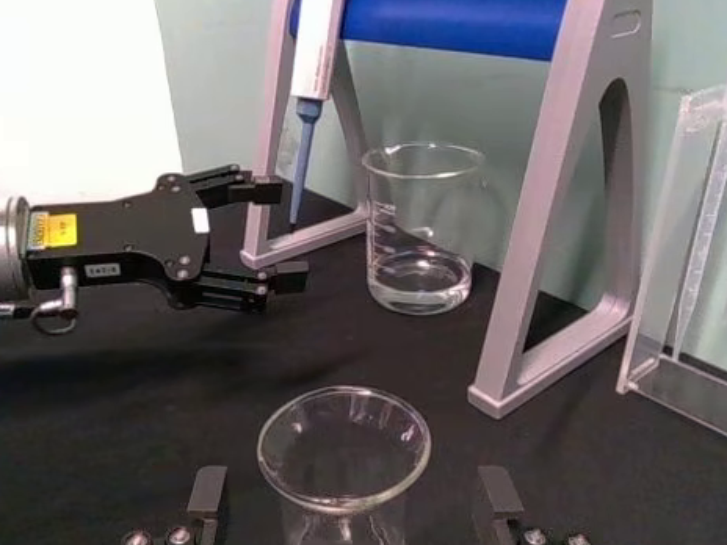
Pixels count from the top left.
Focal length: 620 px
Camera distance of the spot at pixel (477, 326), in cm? Estimated at 48.2 cm.
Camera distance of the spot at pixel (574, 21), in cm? Estimated at 32.4 cm.
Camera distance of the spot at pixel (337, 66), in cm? Estimated at 55.0 cm.
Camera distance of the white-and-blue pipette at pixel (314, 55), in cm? Estimated at 46.3 cm.
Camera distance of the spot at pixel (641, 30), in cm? Estimated at 34.2 cm.
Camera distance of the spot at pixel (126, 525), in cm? Estimated at 30.9 cm.
